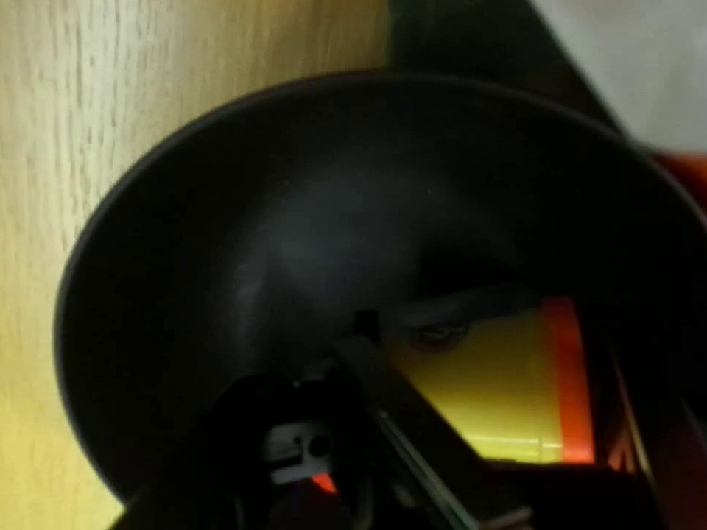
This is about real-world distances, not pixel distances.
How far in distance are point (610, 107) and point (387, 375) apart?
0.108 meters

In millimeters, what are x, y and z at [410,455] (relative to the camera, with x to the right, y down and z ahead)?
(9, 31, 87)

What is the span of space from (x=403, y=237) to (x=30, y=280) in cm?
14.0

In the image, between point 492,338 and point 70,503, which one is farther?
point 70,503

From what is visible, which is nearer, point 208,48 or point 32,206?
point 208,48

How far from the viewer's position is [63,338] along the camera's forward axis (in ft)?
0.443

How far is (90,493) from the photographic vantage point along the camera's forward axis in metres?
0.260

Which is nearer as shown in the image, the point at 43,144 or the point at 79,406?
the point at 79,406

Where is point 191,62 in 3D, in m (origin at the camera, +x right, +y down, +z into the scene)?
(-0.048, -0.061, 0.164)

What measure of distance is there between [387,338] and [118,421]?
0.084 m

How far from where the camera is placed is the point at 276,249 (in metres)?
0.180

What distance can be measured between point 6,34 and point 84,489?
20.1cm

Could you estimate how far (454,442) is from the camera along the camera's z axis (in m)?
0.091

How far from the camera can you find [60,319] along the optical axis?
0.131 m

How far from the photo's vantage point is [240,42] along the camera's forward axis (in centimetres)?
16.0

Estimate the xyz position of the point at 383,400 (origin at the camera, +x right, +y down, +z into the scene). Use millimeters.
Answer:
(6, 26, 103)

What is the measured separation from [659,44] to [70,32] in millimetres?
169

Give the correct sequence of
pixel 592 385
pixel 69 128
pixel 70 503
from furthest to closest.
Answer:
1. pixel 70 503
2. pixel 69 128
3. pixel 592 385

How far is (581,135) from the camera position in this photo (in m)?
0.123

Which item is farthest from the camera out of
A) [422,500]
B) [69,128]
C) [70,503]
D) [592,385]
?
[70,503]

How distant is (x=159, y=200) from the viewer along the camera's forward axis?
0.424ft

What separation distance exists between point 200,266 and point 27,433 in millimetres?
144

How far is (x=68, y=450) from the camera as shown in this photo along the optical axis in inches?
9.72
